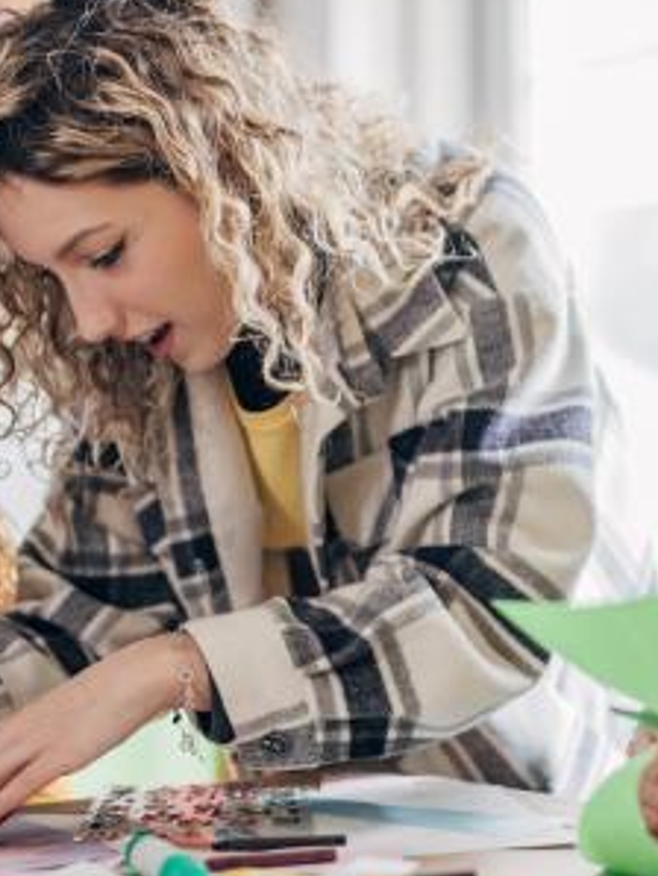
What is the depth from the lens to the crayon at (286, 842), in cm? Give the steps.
Edges: (211, 846), (346, 840)
Real size across the line of sight ≈ 7.5 cm
Size in pixels = √((346 − 211)² + (846 − 840)²) = 135 px
Focal length ≈ 1860 px
Distance from the camera = focal length × real size ÷ size in pixels = 1860 × 7.5 ÷ 135 = 103.3 cm
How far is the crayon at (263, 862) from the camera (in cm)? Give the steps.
Edges: (205, 863), (337, 856)
Real size across the line of sight ≈ 7.0 cm
Size in pixels = √((337 − 205)² + (863 − 856)²) = 132 px
Distance from the camera = focal length × real size ÷ size in pixels = 1860 × 7.0 ÷ 132 = 98.6 cm
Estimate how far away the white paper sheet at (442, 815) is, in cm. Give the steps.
Edges: (310, 815), (576, 815)
Real size across the line of sight ≈ 16.3 cm
Size in pixels = 576 − 310 = 266 px
Distance from the camera = focal length × real size ÷ size in pixels = 1860 × 16.3 ÷ 266 = 114.0 cm
